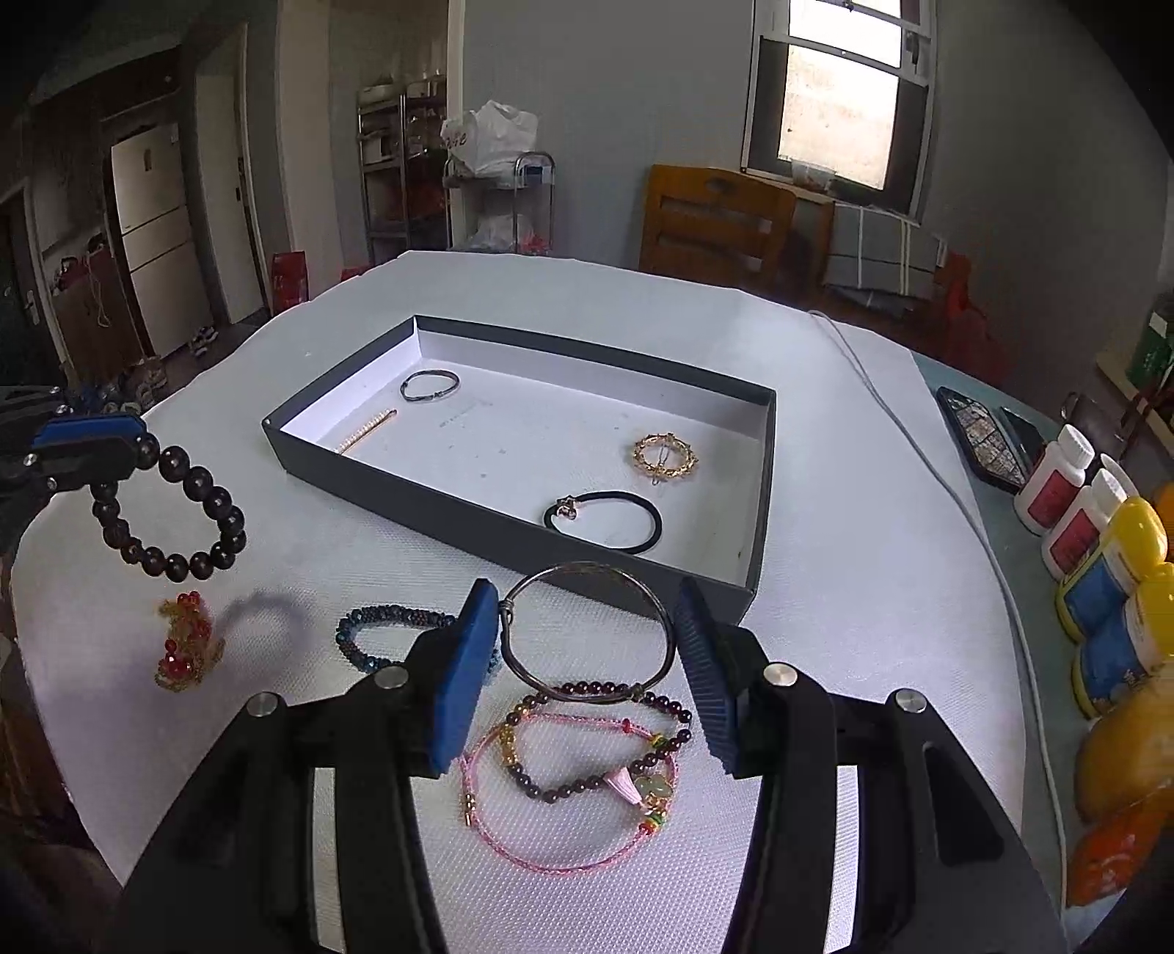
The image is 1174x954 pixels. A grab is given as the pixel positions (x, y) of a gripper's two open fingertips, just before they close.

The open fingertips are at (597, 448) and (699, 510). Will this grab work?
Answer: No

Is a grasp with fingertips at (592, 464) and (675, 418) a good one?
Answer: No

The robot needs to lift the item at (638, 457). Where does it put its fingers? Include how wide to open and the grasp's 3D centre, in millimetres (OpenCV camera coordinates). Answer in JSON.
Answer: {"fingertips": [[624, 479], [697, 443]], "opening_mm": 64, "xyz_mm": [51, -13, 280]}

